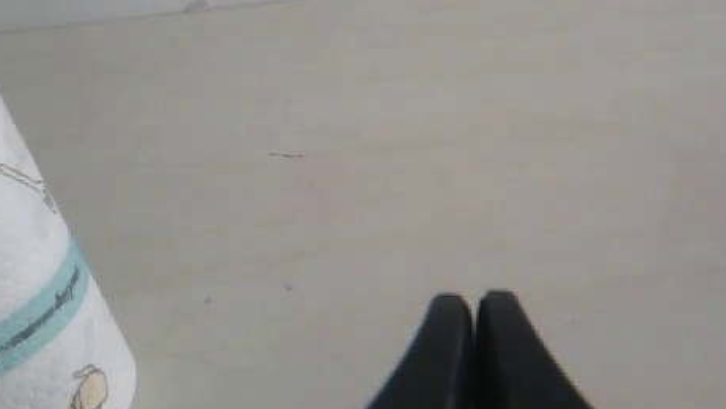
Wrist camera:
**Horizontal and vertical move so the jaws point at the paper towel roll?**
Left 157 millimetres / down 110 millimetres

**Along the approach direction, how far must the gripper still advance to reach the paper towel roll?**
About 148 millimetres

